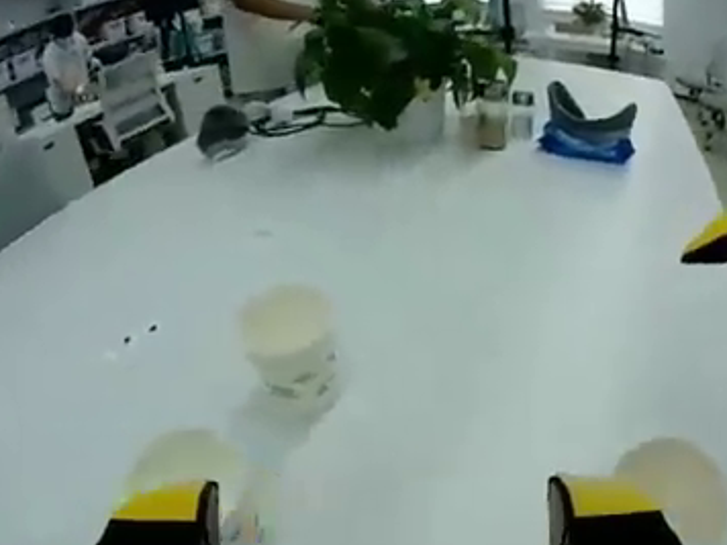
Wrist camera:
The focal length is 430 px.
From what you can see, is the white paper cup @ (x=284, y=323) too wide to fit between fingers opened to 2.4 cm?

Yes.

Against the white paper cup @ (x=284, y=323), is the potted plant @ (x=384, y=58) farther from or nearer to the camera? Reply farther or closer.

Farther.

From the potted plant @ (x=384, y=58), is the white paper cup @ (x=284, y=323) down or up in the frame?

Down.

